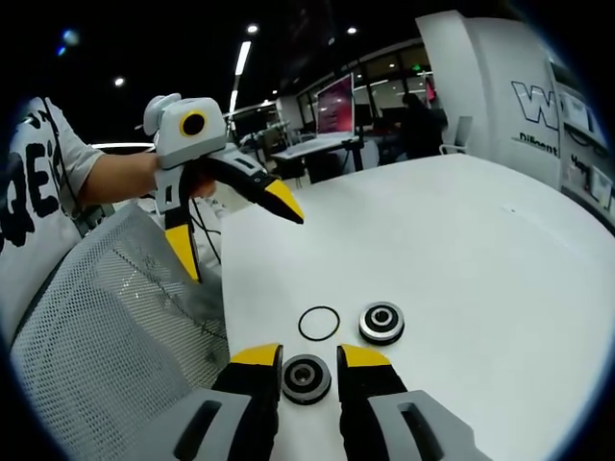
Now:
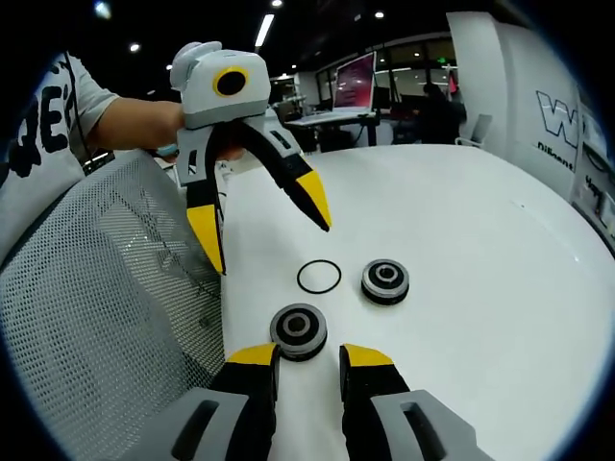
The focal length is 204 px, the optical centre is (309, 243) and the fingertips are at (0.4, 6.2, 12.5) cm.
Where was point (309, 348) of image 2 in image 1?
[315, 395]
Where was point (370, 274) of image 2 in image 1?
[366, 319]
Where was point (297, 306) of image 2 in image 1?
[301, 357]
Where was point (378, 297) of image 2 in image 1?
[375, 340]
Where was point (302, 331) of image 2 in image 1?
[307, 381]
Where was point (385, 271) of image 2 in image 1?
[380, 314]
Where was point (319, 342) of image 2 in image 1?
[324, 389]
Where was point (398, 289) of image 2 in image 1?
[394, 330]
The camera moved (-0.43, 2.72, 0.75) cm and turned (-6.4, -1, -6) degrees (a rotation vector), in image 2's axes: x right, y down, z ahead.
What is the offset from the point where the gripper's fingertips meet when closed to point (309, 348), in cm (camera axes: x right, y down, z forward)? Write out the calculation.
In image 1: (315, 395)
Lens distortion: too large to triangulate
Depth by eye ≈ 12.7 cm
Right of the camera ≈ 0.0 cm
Down from the camera ≈ 7.2 cm
Offset = (right, down, depth) - fingertips = (0.0, 7.2, 12.7) - (0.4, 6.2, 12.5) = (-0.4, 1.0, 0.2) cm
Is that point where the fingertips would close? yes
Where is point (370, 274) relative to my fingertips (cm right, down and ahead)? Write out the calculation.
In image 1: (366, 319)
Lens distortion: too large to triangulate
Depth by eye ≈ 16.8 cm
Right of the camera ≈ 5.2 cm
Down from the camera ≈ 2.6 cm
Offset = (right, down, depth) - fingertips = (5.2, 2.6, 16.8) - (0.4, 6.2, 12.5) = (4.8, -3.6, 4.3) cm
Is that point where the fingertips would close? no
